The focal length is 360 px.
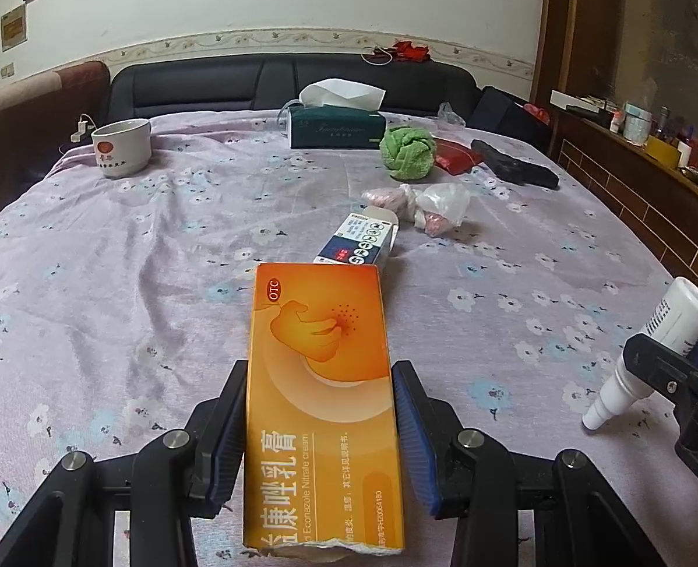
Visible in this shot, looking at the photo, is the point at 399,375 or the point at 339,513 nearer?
the point at 339,513

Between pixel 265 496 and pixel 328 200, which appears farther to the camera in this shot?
pixel 328 200

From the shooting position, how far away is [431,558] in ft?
0.38

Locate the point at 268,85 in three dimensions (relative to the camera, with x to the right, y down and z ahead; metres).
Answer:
(-0.337, -0.863, 1.362)

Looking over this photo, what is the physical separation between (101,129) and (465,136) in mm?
634

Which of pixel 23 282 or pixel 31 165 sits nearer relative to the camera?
pixel 23 282

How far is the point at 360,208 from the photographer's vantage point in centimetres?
35.6

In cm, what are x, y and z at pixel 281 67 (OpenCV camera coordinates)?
(-28.3, -95.1, 135.7)

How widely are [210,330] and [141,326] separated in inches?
1.87

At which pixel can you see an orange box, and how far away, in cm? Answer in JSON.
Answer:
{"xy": [324, 402], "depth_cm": 10.3}

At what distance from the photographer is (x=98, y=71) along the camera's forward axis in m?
1.32

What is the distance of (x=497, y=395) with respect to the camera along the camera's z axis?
0.19m

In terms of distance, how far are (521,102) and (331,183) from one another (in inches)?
54.42

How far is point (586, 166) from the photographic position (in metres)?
0.96

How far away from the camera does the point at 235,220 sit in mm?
320

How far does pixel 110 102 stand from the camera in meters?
1.33

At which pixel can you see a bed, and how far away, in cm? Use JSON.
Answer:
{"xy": [94, 298], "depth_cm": 21.5}

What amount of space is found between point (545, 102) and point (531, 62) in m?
0.41

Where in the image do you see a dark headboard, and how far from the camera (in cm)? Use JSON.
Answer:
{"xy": [268, 82], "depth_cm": 136.0}

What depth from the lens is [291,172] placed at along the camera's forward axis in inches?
16.69
